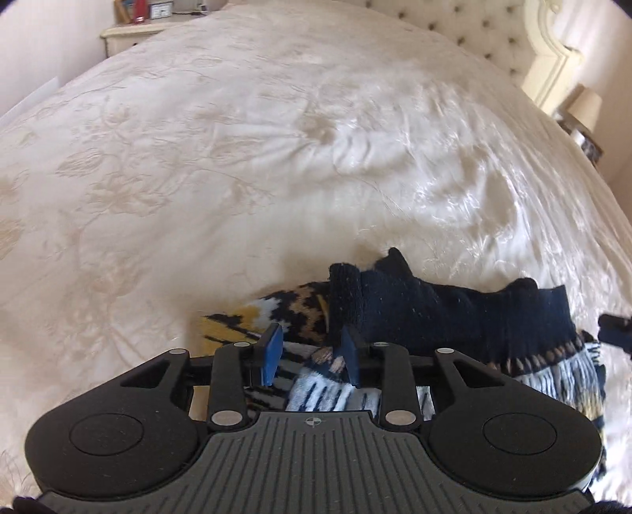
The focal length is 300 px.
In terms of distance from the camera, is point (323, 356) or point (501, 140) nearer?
point (323, 356)

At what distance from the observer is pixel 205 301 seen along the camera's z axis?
0.631 feet

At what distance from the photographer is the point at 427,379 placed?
3.58 inches

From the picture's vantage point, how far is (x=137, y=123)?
28.3 centimetres

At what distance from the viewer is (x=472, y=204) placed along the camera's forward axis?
341 mm

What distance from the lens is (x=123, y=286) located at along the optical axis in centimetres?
18.0

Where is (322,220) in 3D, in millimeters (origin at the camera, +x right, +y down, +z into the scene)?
(8, -40, 256)

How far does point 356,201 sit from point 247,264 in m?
0.128

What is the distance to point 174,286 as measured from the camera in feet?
0.630

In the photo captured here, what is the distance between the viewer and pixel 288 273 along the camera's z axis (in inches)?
8.62

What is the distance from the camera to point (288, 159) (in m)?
0.295

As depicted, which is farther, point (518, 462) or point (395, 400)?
point (395, 400)

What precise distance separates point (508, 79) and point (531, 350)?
4.537 ft

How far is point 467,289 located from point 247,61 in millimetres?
529

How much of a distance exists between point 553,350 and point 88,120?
60.9 centimetres

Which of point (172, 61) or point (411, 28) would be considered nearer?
point (172, 61)

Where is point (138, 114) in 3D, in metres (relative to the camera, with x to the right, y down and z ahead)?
(-0.226, -0.195, 0.293)

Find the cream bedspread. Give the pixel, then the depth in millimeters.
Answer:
(276, 157), 293 millimeters
